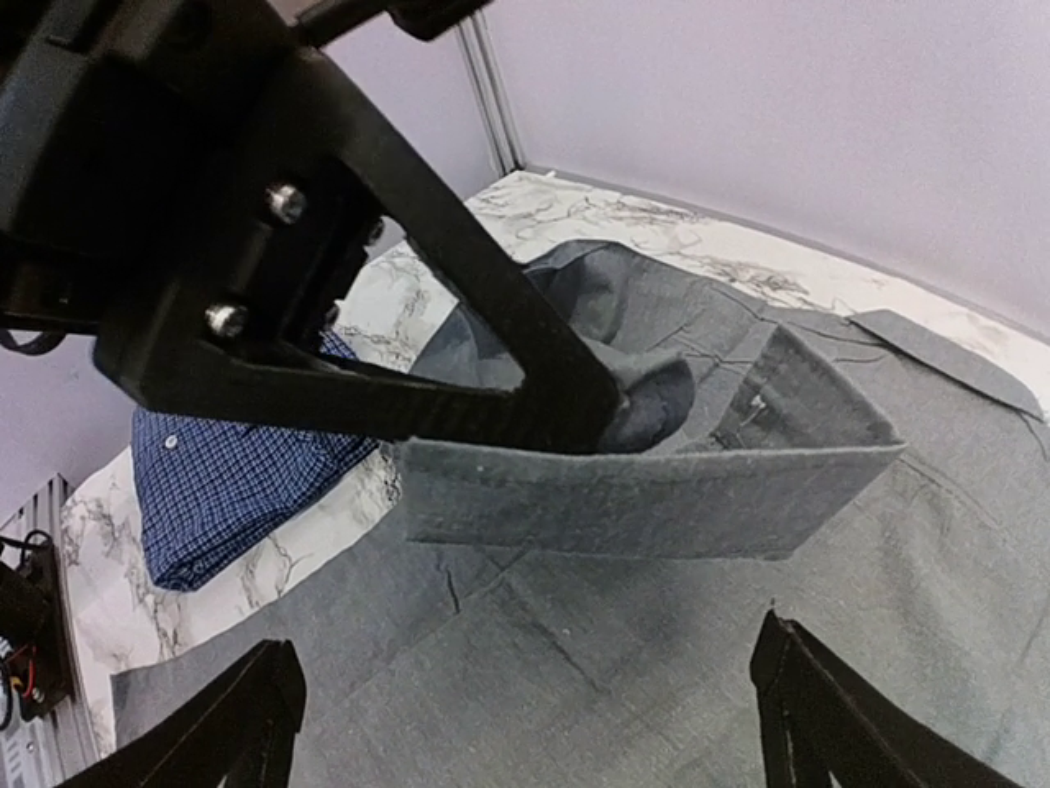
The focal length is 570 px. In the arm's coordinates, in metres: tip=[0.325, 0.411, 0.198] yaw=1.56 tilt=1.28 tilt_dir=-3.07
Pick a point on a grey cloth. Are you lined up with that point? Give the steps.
Grey cloth: at (465, 665)
Going straight down, the gripper lands at: (616, 783)
Offset right in the image: about -0.074 m
Offset up in the image: about 0.068 m
Image right, in the arm's axes = (cos(yaw), sin(yaw)) = (cos(1.56), sin(1.56)) = (0.011, 1.000)
Image up, in the arm's axes = (-sin(yaw), cos(yaw)) = (-1.000, 0.011)
Move = offset right * image right + offset up * image up = -0.074 * (0.011, 1.000) + 0.068 * (-1.000, 0.011) = (-0.069, -0.073) m
Goal = tip + move = (0.325, 0.411) + (-0.069, -0.073) = (0.256, 0.338) m
Length of the move = sqrt((-0.069)^2 + (-0.073)^2) = 0.100 m
Lined up (within 0.02 m)? 0.100 >= 0.02, so no
